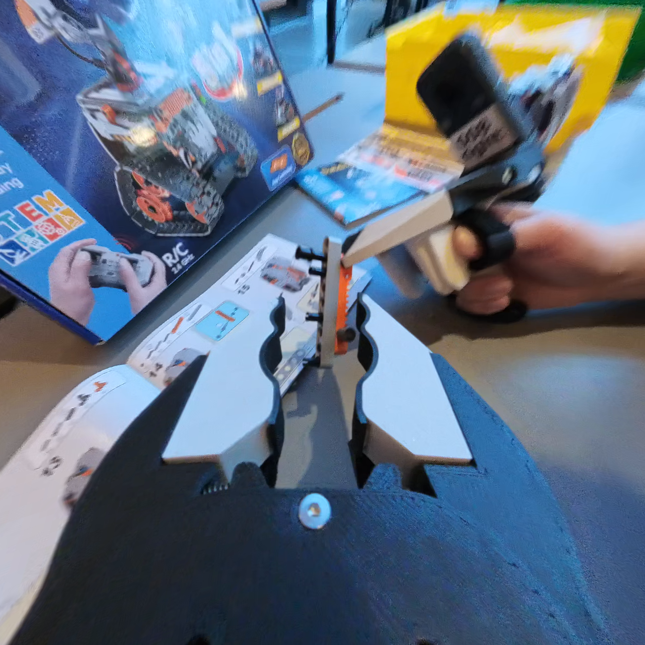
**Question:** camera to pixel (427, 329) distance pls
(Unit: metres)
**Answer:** 0.223 m

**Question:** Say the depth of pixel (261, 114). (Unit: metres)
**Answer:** 0.278 m

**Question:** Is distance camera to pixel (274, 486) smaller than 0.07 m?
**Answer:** nope

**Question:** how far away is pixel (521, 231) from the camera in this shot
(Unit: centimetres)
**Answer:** 16.2 cm

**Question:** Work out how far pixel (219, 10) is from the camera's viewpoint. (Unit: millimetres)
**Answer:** 234 mm

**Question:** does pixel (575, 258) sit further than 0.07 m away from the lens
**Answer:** yep

